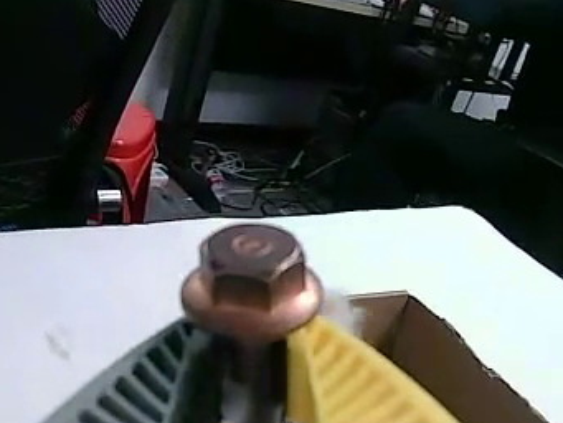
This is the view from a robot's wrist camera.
What's the distance from my viewpoint to the bolt at column 250, row 281, in centimeters? A rough figure will do. 11
What's the front-to-back distance from the surface at column 175, row 256 to the surface at column 12, row 174, relative to the camera, in centimeters? A rough figure will do. 9
Find the distance between the surface at column 535, row 171 and the camera. Report lengths in centimeters. A rough figure will do. 148
